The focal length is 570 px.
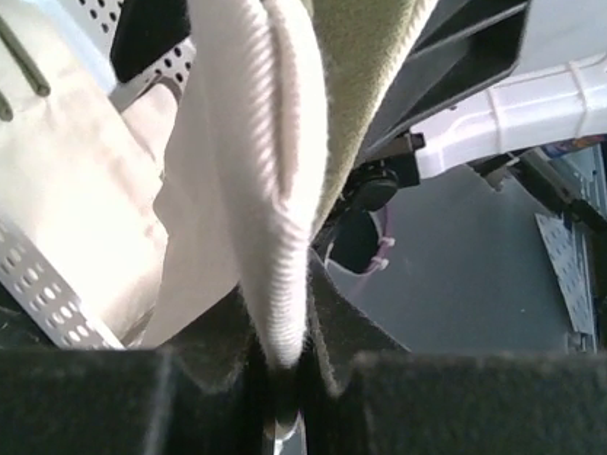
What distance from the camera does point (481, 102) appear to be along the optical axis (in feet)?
1.478

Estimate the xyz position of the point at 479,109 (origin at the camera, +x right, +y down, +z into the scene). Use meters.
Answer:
(0.139, -0.094, 0.449)

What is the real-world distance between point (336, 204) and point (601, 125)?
0.224 m

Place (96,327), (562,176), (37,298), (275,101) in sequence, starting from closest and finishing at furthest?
(275,101) → (96,327) → (37,298) → (562,176)

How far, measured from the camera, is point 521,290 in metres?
0.783

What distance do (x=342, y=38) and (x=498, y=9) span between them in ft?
0.332

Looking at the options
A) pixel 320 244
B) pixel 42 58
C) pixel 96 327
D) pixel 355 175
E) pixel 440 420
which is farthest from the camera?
pixel 320 244

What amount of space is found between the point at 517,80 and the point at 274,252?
42.8cm

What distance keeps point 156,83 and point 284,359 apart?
40.2 cm

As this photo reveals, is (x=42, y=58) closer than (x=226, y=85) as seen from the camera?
No

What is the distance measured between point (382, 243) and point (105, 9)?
1.182ft

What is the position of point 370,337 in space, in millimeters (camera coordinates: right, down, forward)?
(10, 17, 88)

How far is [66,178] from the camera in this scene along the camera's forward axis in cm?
40.2

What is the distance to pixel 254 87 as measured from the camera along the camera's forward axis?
6.5 centimetres

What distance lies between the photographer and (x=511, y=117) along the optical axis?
44.3cm

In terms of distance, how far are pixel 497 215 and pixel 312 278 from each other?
0.751 m

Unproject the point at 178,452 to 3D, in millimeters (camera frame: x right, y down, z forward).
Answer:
(-9, 16, 42)

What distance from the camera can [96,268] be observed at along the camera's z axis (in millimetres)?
394

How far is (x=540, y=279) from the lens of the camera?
2.716 ft

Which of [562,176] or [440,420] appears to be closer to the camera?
[440,420]

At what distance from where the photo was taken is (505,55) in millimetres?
183

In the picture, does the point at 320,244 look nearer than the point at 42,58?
No

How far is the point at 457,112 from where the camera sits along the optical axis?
1.487 ft
